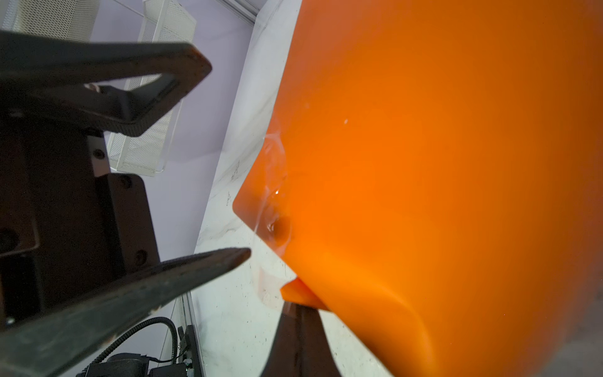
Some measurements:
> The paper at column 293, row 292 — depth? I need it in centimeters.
8.0
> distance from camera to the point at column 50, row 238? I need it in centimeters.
9.0
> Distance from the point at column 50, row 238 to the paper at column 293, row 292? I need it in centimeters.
10.6
